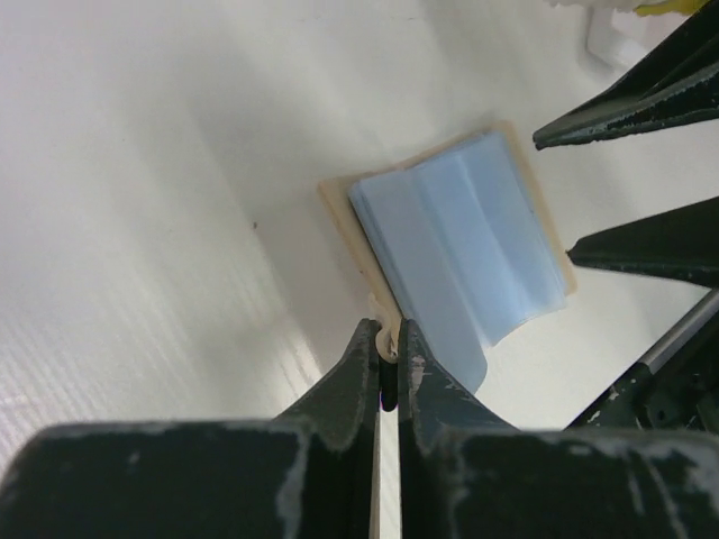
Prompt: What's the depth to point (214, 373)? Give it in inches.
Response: The depth is 7.8 in.

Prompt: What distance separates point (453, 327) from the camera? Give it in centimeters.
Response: Maybe 23.3 cm.

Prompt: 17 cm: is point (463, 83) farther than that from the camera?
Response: yes

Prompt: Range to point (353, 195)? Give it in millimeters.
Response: It's roughly 223 mm from the lens.

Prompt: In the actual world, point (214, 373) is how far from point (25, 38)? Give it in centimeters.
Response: That's roughly 14.1 cm.

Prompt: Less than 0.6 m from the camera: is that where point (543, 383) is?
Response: yes

